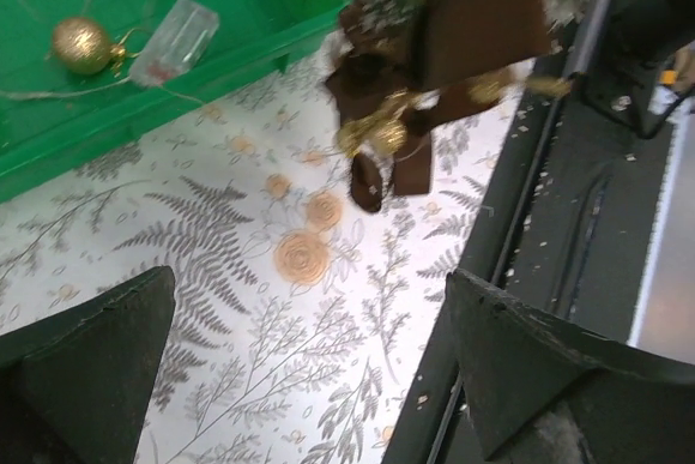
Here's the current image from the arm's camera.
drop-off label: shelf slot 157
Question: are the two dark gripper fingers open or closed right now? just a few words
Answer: open, wide apart

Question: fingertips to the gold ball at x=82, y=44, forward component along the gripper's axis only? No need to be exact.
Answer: ~208 millimetres

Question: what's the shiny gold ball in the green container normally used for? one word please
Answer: decoration

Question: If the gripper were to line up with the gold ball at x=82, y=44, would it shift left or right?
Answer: left

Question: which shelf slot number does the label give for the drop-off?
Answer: the label says shelf slot 157.

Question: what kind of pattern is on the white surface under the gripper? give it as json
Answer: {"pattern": "botanical print with ferns, leafy sprigs and round flowers"}

